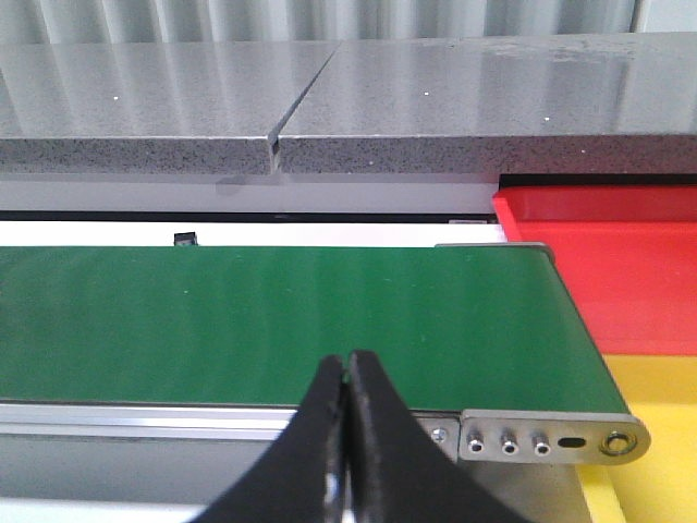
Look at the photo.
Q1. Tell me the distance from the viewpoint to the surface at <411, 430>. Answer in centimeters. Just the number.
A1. 8.2

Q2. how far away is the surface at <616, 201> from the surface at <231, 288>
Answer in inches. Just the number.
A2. 15.2

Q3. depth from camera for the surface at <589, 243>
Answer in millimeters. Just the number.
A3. 501

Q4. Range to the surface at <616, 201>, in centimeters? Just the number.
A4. 52.0

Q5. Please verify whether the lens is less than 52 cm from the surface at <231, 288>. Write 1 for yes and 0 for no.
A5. 1

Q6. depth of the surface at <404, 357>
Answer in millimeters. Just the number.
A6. 272

